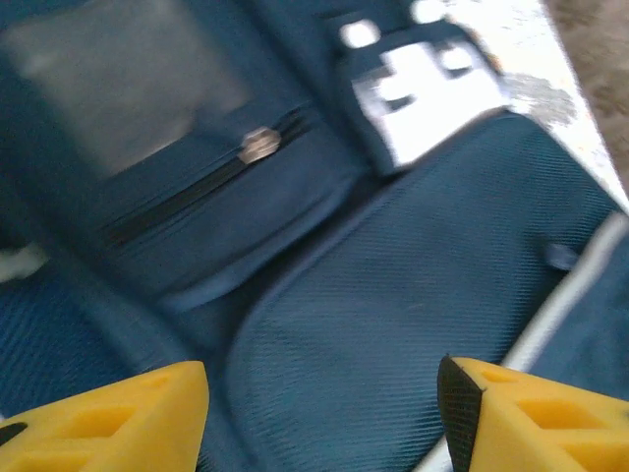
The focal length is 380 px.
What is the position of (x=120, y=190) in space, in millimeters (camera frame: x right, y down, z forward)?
(-86, -20, 165)

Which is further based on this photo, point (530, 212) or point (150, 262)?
point (530, 212)

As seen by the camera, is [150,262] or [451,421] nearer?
[451,421]

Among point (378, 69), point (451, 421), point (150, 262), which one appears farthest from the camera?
point (378, 69)

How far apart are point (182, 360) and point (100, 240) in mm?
60

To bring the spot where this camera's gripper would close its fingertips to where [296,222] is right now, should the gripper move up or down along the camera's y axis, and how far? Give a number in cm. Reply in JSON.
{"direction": "up", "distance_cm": 4.1}

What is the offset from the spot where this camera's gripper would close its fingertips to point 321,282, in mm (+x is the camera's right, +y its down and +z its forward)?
(0, -14, 73)

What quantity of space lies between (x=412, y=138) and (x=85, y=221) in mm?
161

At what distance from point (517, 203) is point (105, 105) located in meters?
0.220

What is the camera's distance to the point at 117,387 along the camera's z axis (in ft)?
0.247

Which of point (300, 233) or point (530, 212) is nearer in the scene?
point (300, 233)

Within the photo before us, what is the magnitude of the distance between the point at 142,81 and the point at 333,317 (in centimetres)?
14.2

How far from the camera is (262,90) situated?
0.192m

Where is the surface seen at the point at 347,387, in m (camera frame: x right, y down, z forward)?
(0.012, 0.064, 0.161)

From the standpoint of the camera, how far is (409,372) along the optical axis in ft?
0.561

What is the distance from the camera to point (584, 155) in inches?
19.05

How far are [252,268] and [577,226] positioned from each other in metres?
0.190

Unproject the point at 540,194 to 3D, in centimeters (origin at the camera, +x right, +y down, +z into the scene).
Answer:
(13.1, -2.5, 22.5)

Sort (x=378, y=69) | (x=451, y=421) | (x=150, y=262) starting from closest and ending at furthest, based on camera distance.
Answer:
(x=451, y=421) < (x=150, y=262) < (x=378, y=69)

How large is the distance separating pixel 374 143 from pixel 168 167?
100mm

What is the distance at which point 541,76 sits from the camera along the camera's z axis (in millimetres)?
482

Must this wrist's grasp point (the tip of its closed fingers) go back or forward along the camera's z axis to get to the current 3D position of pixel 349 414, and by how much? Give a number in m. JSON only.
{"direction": "forward", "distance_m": 0.066}

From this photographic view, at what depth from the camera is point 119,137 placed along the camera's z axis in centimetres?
17.2

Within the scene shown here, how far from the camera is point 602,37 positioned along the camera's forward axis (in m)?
0.527

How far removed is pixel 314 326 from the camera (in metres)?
0.160

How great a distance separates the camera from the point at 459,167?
20.9 centimetres

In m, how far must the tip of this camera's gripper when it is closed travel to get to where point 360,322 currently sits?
0.077
